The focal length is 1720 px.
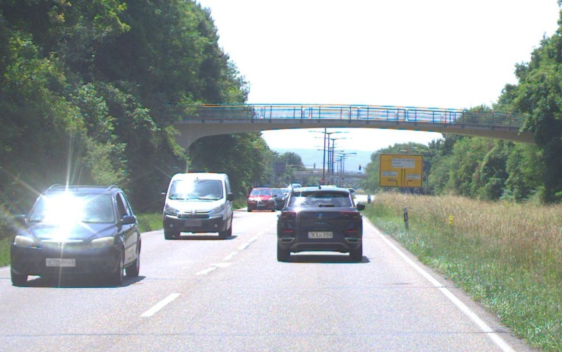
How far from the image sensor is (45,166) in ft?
186

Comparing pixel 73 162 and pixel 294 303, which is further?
pixel 73 162

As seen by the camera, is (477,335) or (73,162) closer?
(477,335)

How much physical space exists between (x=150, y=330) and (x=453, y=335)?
3181 mm

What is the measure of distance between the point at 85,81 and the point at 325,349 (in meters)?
59.5

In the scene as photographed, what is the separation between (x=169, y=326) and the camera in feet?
61.5

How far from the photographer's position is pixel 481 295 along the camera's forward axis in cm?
2397

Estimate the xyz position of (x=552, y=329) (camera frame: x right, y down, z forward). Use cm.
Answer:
(274, 154, 1725)

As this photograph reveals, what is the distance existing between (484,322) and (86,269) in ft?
29.7

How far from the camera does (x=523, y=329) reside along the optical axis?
1807 centimetres

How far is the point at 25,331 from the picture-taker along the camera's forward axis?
707 inches

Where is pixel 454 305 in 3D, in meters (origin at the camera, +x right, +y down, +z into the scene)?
(2.23, 1.64, 21.93)

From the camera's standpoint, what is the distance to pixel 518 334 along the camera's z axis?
17.7m

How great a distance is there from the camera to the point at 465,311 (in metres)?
21.0

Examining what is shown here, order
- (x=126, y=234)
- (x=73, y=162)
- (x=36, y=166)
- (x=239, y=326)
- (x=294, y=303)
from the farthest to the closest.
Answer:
1. (x=73, y=162)
2. (x=36, y=166)
3. (x=126, y=234)
4. (x=294, y=303)
5. (x=239, y=326)

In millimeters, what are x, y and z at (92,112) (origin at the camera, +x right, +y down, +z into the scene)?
(-7402, -2467, 67912)

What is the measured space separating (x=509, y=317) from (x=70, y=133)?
4623 centimetres

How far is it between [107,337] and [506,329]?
4.28 metres

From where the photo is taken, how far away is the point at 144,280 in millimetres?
27142

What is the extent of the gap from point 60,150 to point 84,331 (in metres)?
47.1

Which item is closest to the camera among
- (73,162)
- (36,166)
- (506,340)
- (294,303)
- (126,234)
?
(506,340)

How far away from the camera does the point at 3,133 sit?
2287 inches

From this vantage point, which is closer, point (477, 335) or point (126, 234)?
point (477, 335)
